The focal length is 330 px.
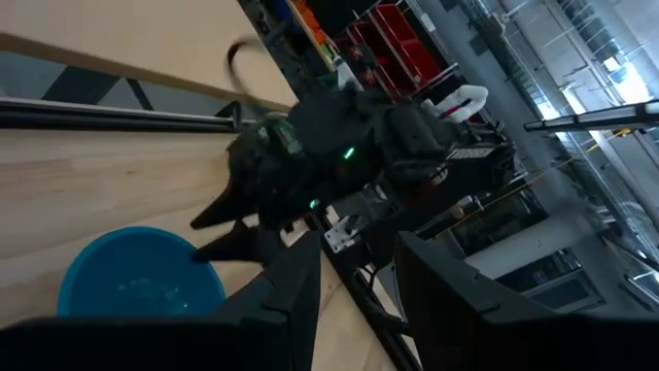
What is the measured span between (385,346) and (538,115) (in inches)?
167.64

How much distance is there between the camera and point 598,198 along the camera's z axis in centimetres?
427.9

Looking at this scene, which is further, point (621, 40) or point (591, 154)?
point (591, 154)

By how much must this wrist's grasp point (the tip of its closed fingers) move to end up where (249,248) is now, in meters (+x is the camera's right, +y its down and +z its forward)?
(-0.088, 0.038, 0.205)

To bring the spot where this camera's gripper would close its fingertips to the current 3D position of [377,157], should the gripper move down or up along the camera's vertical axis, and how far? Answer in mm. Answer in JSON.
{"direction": "up", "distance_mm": 48}

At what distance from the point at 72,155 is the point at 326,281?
0.473 meters

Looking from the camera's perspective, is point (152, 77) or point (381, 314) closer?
point (152, 77)

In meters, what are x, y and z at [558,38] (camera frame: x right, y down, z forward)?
(2.289, -1.514, 3.331)

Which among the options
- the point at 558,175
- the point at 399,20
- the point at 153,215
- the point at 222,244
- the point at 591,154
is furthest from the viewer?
the point at 558,175

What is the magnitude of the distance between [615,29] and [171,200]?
376.0 cm

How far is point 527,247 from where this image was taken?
4639 mm

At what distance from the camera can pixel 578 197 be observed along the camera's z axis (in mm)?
4379

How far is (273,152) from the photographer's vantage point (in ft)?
0.944

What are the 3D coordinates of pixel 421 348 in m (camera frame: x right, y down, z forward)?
(0.022, 0.040, 0.083)

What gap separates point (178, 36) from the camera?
632 millimetres

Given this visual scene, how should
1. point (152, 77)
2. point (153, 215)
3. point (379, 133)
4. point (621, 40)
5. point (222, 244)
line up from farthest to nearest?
point (621, 40) → point (152, 77) → point (153, 215) → point (222, 244) → point (379, 133)

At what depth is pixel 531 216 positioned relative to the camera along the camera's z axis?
457.6cm

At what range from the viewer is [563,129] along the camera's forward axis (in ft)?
11.634

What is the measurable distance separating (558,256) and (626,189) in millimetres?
1249

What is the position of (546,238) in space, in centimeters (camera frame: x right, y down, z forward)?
(295.5, 69.0, 456.2)

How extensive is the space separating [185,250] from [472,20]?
4681mm

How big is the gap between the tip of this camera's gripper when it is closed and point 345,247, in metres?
0.643

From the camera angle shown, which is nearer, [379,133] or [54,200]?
[379,133]

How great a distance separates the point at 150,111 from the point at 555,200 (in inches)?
202.88

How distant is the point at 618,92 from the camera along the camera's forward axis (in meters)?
2.987

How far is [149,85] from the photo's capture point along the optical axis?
0.529 meters

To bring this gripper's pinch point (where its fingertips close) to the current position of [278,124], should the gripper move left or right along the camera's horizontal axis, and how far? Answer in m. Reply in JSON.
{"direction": "left", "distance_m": 0.056}
